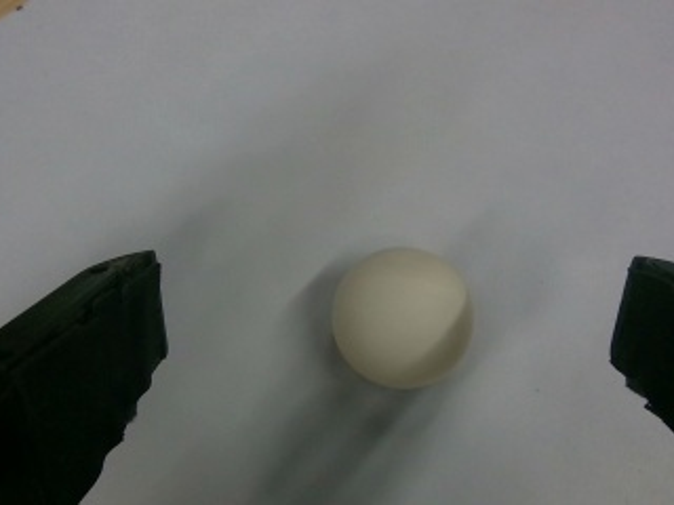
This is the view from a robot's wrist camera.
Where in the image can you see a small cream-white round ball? (403, 316)
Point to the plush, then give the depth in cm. not visible
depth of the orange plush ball no orange plush ball visible
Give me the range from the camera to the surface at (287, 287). 15.3 cm
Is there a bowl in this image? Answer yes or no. no
